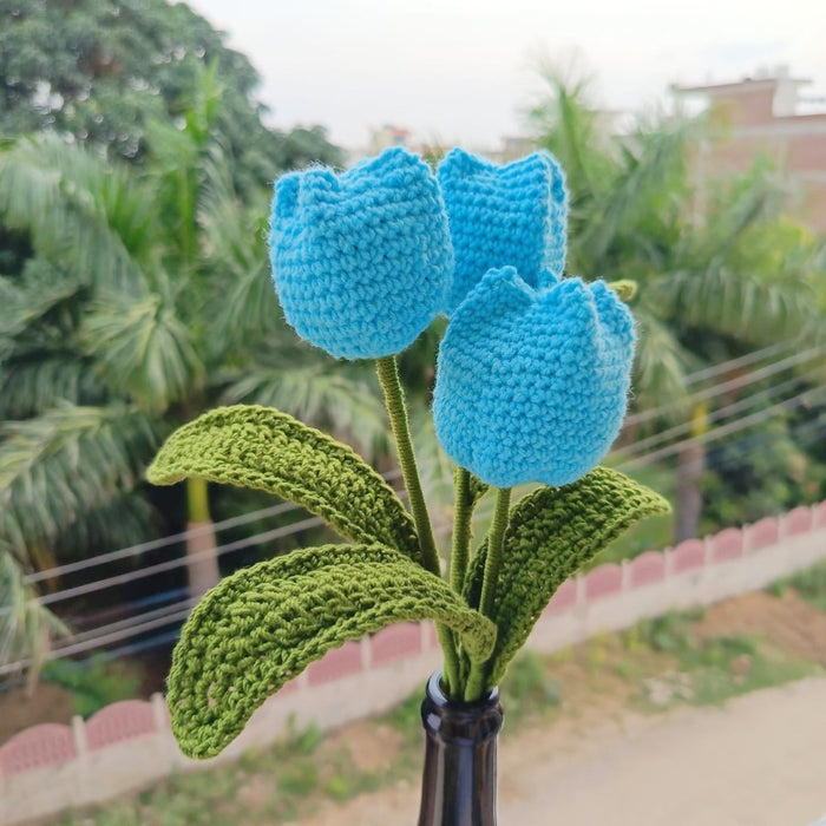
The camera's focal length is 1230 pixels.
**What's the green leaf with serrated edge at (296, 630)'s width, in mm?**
34mm.

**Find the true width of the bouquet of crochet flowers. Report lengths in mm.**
133mm.

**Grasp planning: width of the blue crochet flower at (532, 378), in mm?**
58mm.

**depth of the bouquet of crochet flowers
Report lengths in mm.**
372mm.

